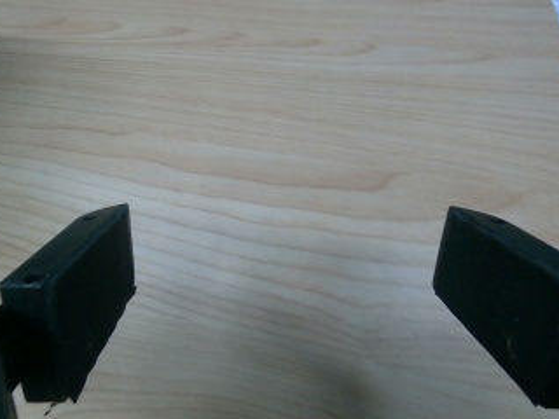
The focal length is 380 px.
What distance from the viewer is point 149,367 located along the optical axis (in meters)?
0.13

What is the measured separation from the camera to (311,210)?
0.544ft

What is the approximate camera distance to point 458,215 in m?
0.09

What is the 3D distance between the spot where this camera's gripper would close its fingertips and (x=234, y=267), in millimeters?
44

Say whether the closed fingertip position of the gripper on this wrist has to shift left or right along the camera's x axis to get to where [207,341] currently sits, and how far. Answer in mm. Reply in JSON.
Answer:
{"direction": "left", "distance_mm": 25}

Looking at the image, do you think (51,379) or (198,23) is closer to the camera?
(51,379)

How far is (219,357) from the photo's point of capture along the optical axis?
0.13 meters

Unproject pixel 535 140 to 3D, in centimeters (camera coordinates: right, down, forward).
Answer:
(12.1, -3.3, 19.0)

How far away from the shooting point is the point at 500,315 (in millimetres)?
79

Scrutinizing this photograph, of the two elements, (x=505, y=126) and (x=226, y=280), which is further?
(x=505, y=126)

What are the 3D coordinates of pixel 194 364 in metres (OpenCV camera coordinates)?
(-0.030, 0.054, 0.130)

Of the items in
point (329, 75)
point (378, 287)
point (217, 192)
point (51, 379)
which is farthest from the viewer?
point (329, 75)

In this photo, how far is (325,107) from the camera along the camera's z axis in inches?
7.95

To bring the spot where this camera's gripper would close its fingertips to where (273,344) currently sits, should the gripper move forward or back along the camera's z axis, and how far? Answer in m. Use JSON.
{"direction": "forward", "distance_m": 0.022}

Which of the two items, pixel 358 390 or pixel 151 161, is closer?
pixel 358 390

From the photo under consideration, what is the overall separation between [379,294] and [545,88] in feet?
0.51

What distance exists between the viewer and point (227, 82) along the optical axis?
21.3 cm

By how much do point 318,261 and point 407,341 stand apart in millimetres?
42

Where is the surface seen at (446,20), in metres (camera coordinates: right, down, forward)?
(0.104, -0.119, 0.247)

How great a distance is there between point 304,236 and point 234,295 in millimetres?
38

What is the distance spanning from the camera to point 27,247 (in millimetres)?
153

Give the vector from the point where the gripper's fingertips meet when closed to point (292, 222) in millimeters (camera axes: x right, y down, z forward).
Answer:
(7, -1, 49)

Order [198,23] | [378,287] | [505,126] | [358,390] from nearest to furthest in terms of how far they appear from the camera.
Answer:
[358,390] < [378,287] < [505,126] < [198,23]

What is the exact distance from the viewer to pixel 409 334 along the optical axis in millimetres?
138

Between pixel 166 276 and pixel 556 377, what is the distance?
12.1cm

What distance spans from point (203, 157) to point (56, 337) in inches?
5.11

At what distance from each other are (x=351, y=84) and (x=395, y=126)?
3.7cm
